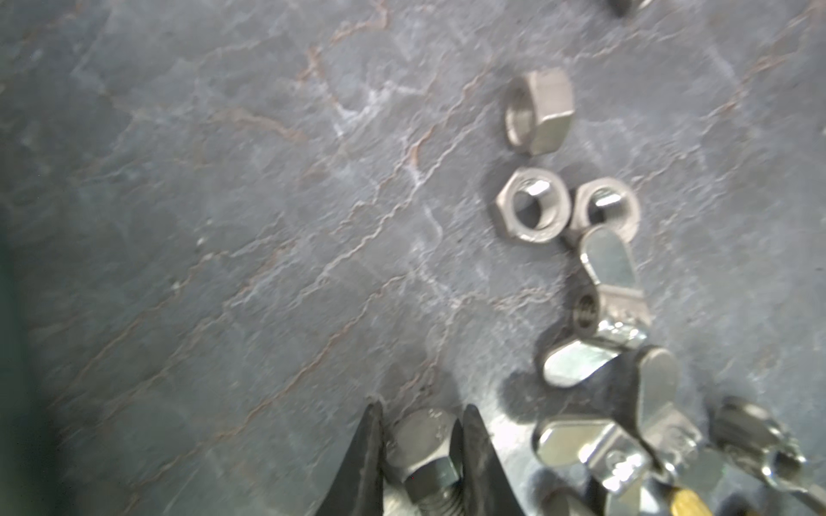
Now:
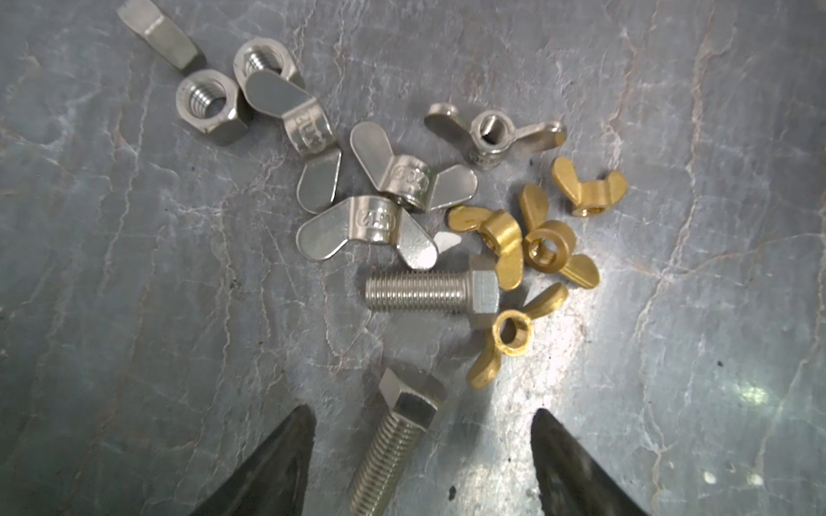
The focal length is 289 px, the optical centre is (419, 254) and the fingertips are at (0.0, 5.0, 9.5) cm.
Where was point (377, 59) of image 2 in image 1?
[692, 266]
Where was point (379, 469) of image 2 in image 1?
out of view
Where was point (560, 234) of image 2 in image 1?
out of view
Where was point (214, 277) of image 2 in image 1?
[412, 368]
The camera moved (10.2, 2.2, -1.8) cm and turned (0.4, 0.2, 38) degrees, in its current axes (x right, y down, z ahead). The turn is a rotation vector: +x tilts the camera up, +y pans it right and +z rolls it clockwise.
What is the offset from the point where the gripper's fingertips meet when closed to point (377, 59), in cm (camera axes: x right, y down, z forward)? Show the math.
Same point in image 1: (692, 266)
Lens distortion: small
With the camera's turn undone = (692, 266) rotated by (-0.4, -0.2, -38) degrees = (640, 98)
Parallax in x = 640 - 377 = 263 px
Pixels from centre = 640 - 419 = 221 px
Depth = (focal length × move right - pixels from centre × move ahead) / parallax = (289 × 10.2 - 221 × (-1.8)) / 263 = (2947.8 - (-397.8)) / 263 = 3345.6 / 263 = 12.7 cm
Right of the camera ≈ -1.9 cm
Down from the camera ≈ -8.1 cm
From the fingertips = (right, down, depth) - fingertips = (-1.9, -8.1, 12.7) - (0.0, 5.0, 9.5) = (-1.9, -13.1, 3.2) cm
Would the fingertips close on that exact spot? no
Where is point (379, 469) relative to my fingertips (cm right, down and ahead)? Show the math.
Same point in image 1: out of view, so can't triangulate
Depth by eye ≈ 10.1 cm
Right of the camera ≈ -1.4 cm
Down from the camera ≈ 7.1 cm
From the fingertips = (right, down, depth) - fingertips = (-1.4, 7.1, 10.1) - (0.0, 5.0, 9.5) = (-1.4, 2.1, 0.6) cm
Would the fingertips close on that exact spot? no
